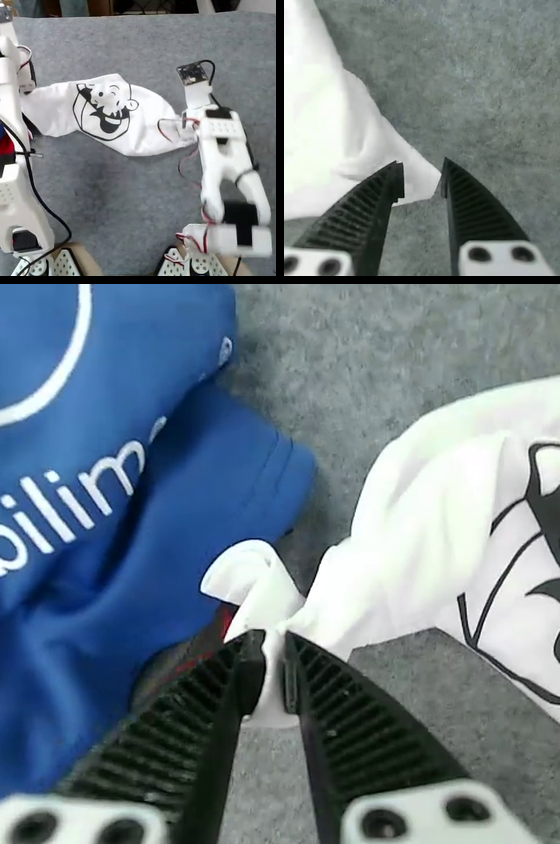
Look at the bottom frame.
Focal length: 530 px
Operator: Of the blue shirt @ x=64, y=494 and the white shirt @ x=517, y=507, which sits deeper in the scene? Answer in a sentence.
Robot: Of the blue shirt @ x=64, y=494 and the white shirt @ x=517, y=507, the camera is farther from the white shirt.
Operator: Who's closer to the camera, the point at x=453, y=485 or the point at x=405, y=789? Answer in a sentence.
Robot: Comparing how far the point at x=453, y=485 and the point at x=405, y=789 are from the camera, the nearer is the point at x=405, y=789.
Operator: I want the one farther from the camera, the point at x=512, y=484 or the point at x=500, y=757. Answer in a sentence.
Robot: Between the point at x=512, y=484 and the point at x=500, y=757, the one lying at greater depth is the point at x=500, y=757.
